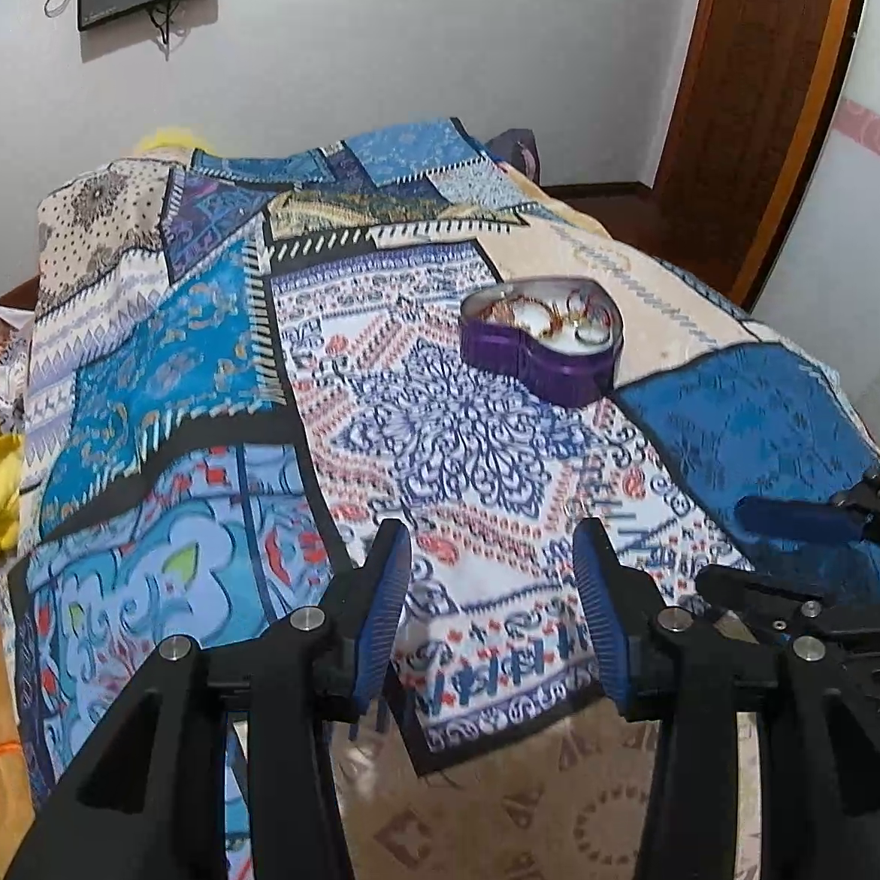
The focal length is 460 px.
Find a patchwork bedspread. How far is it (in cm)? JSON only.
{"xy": [207, 382], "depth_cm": 22.7}
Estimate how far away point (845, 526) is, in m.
0.146
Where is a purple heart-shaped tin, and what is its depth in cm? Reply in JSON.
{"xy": [542, 352], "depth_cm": 23.9}
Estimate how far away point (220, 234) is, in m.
0.384
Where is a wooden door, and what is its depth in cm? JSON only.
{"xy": [754, 81], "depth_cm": 126.3}
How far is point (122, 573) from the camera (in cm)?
12.9
